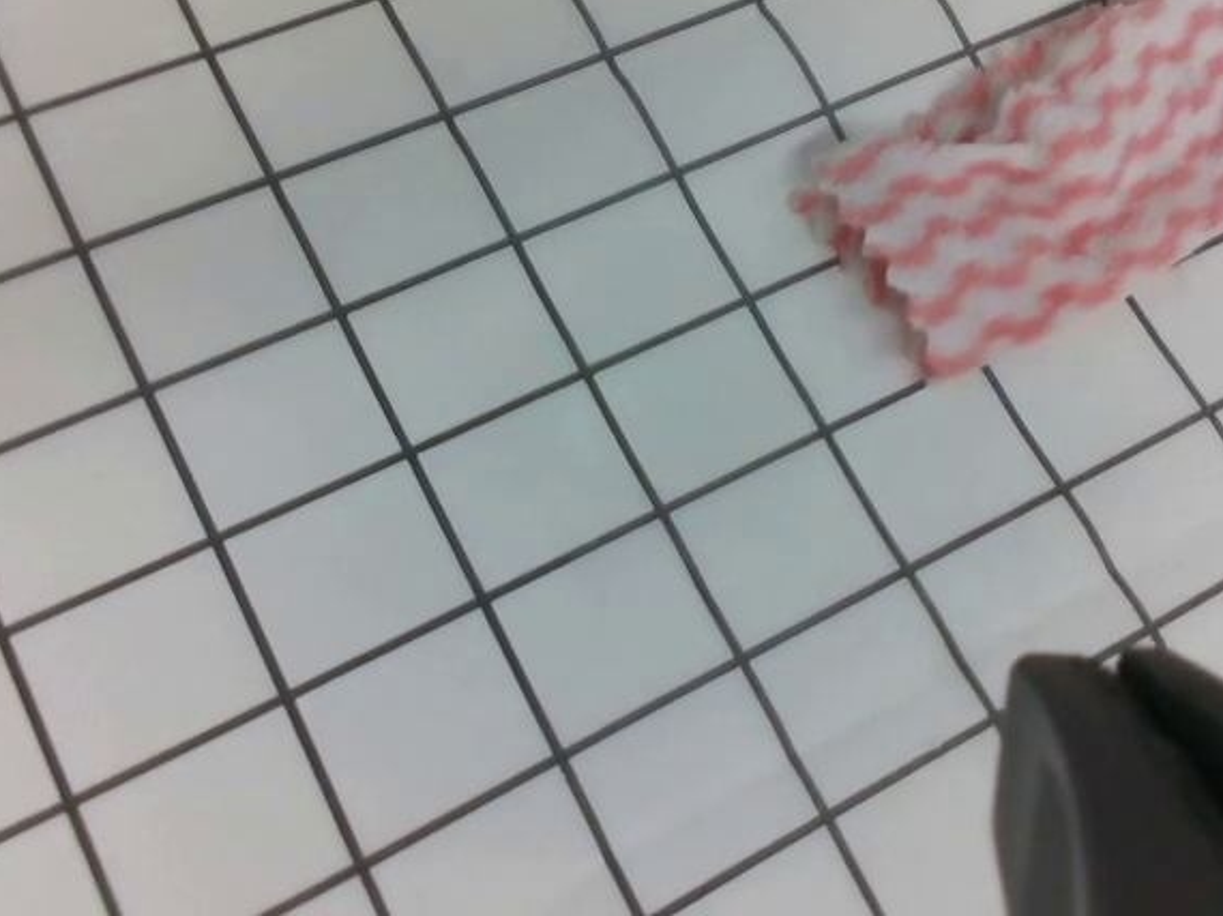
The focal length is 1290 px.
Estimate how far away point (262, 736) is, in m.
0.29
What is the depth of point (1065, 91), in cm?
37.1
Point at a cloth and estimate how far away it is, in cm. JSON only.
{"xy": [1108, 144], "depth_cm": 36.6}
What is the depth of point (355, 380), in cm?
32.2
